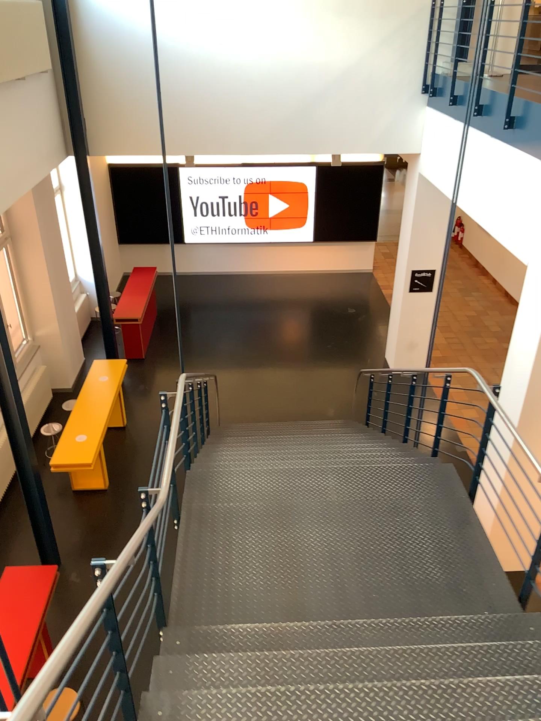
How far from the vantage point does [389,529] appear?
4.21 meters

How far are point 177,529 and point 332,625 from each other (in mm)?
1343

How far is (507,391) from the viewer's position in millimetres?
3717

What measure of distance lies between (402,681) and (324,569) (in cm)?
115

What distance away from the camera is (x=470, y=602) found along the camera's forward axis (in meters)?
3.61

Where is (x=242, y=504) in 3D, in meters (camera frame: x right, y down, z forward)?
(-0.20, 1.12, 4.43)

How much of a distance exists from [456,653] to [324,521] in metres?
1.39

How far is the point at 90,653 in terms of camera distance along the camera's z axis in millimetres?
2047

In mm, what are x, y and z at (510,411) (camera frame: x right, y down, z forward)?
(1470, 358, 3654)

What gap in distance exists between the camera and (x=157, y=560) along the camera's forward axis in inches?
132

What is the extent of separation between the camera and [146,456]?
11.9ft

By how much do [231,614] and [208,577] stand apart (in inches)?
13.4

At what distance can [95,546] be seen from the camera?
2396mm

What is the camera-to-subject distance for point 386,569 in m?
3.89

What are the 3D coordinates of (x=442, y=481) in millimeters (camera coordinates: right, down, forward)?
(1342, 1000, 4641)

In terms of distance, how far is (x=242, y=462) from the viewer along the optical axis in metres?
4.90
